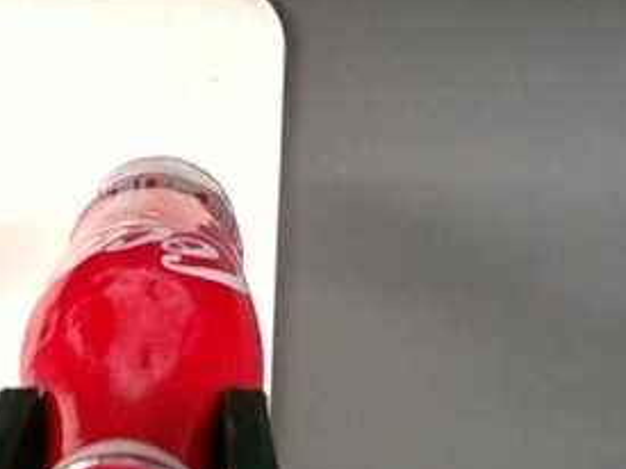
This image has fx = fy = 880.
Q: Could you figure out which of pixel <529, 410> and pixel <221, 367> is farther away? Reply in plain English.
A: Between pixel <221, 367> and pixel <529, 410>, the one that lies farther from the camera is pixel <529, 410>.
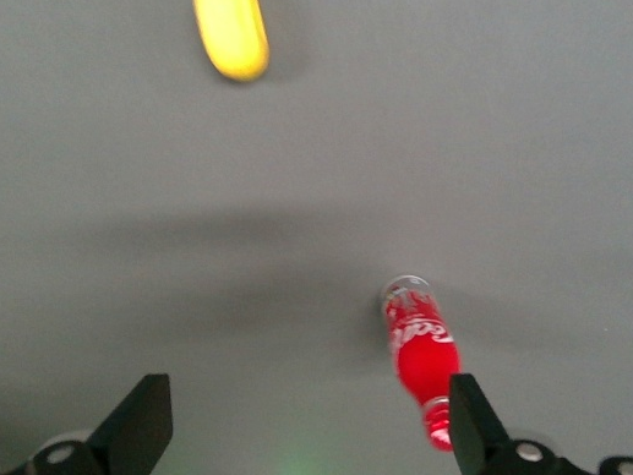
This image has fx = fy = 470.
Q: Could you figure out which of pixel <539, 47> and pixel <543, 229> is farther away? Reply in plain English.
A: Between pixel <543, 229> and pixel <539, 47>, the one that lies farther from the camera is pixel <543, 229>.
